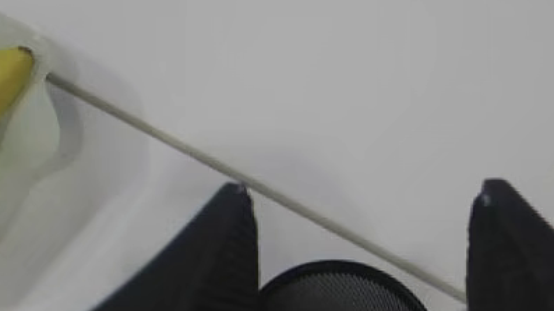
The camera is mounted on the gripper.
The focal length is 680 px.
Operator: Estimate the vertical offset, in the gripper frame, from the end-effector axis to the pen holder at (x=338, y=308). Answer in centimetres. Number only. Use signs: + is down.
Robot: 16.0
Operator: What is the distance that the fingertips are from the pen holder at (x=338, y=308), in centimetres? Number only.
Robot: 21.1
